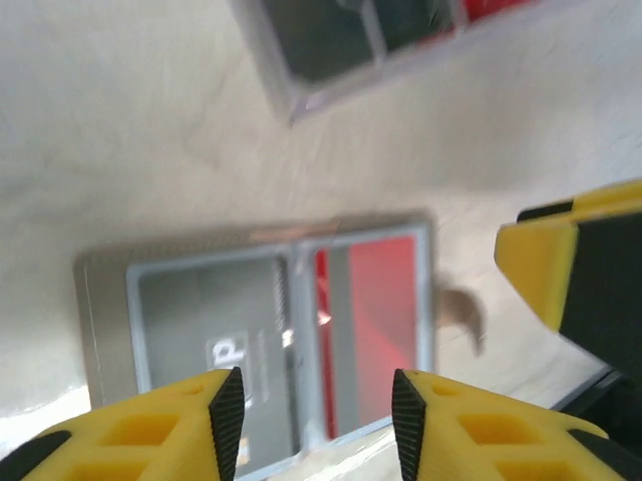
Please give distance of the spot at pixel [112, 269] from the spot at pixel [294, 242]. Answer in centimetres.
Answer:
6.7
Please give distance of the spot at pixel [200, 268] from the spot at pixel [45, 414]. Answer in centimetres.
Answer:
6.8
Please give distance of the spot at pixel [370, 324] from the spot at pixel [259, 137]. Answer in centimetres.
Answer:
9.4
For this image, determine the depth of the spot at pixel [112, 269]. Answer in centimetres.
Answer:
13.2
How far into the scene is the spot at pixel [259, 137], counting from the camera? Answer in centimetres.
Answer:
15.4
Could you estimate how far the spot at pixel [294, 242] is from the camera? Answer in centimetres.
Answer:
16.2
